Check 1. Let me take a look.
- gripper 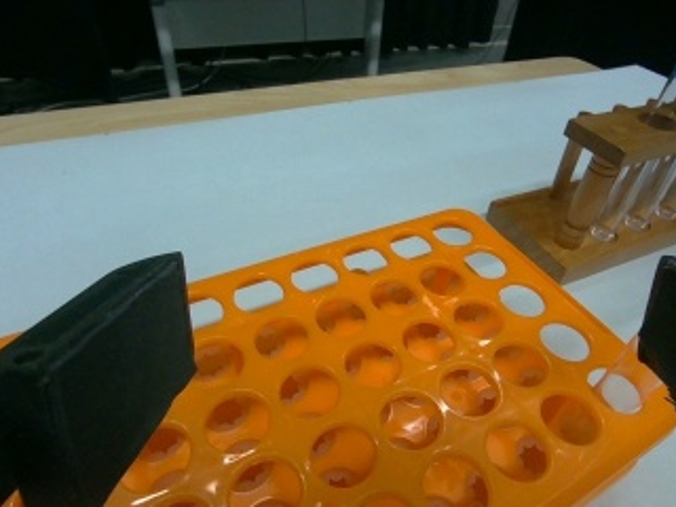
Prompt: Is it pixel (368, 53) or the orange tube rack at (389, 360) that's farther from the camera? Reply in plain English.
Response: That would be pixel (368, 53).

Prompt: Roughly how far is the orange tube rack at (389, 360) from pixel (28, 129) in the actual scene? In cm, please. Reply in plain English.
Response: roughly 38.6 centimeters

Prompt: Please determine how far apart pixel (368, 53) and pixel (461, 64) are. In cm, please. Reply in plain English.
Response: The distance is about 75.4 centimeters.

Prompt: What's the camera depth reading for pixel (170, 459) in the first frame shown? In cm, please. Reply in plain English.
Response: It's 12.8 centimeters away.

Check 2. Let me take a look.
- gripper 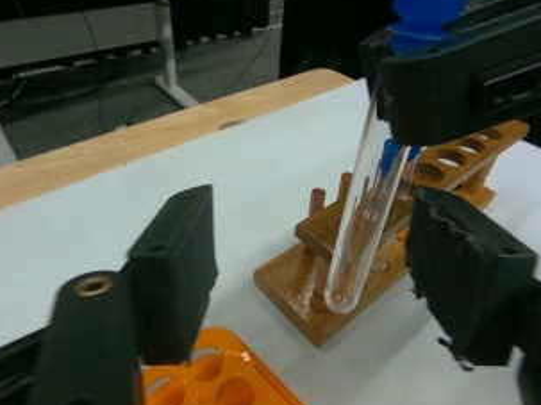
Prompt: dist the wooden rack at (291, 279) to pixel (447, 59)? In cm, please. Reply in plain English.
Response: Just about 20.7 centimeters.

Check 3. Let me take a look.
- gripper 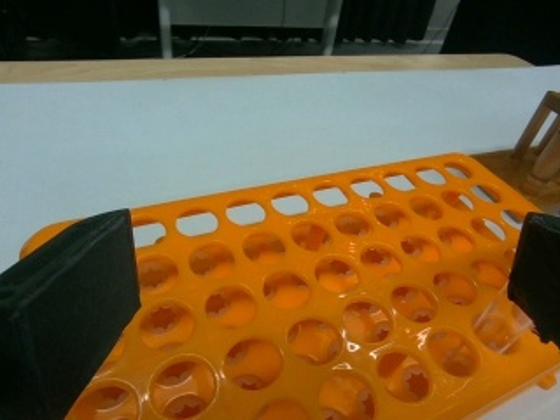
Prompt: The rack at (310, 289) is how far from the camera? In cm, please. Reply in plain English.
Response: 14.8 centimeters from the camera.

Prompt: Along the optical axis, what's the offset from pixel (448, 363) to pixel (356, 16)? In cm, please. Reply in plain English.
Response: The gap is 216.1 centimeters.

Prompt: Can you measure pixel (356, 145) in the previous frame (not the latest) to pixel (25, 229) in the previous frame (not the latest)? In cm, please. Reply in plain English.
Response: That's roughly 33.2 centimeters.

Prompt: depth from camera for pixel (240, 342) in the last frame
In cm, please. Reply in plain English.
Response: The depth is 12.9 centimeters.

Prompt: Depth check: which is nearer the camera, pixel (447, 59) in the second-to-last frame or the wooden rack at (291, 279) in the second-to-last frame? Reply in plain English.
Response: The closer one is pixel (447, 59) in the second-to-last frame.

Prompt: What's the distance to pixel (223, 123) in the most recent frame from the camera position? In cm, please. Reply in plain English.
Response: About 32.5 centimeters from the camera.

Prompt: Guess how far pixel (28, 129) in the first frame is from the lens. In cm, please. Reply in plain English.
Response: Somewhere near 39.4 centimeters.

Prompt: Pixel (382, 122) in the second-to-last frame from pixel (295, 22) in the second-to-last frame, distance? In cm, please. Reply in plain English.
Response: approx 148.6 centimeters

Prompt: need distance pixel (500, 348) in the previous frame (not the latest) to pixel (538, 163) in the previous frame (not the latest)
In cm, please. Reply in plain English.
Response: About 45.2 centimeters, straight-line.

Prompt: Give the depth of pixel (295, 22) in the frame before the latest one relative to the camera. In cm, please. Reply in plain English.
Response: About 144.0 centimeters.

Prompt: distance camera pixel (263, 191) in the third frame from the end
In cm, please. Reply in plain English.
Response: It's roughly 30.8 centimeters from the lens.

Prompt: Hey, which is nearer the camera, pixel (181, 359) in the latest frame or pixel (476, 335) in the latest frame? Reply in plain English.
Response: Pretty sure it's pixel (181, 359) in the latest frame.

